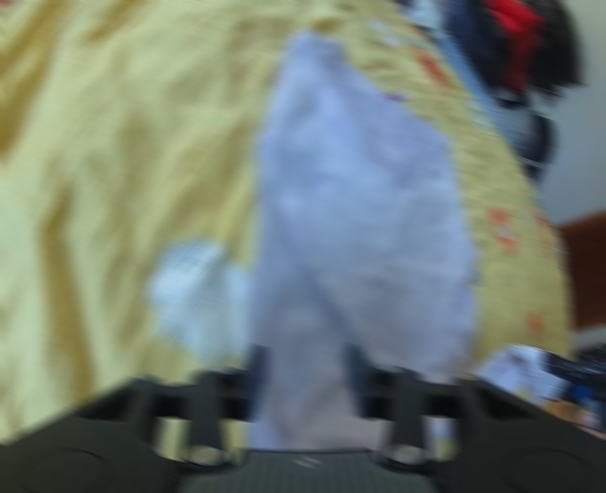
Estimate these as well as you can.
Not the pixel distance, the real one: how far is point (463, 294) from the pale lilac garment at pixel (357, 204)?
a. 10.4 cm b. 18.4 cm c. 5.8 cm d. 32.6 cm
b.
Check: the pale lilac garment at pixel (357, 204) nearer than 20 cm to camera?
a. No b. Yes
a.
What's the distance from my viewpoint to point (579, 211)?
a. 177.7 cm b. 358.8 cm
a.
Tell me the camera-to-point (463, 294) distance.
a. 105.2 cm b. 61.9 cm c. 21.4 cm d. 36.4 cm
d.
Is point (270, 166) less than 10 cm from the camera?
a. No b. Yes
a.
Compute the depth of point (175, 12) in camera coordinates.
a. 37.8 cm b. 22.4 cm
b.
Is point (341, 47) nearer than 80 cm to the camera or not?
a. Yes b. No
a.
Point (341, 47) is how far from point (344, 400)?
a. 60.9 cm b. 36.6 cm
b.
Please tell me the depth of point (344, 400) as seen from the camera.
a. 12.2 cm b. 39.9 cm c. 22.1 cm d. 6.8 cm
c.
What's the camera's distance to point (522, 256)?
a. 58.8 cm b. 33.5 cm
a.
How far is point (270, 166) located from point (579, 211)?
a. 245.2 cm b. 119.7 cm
a.
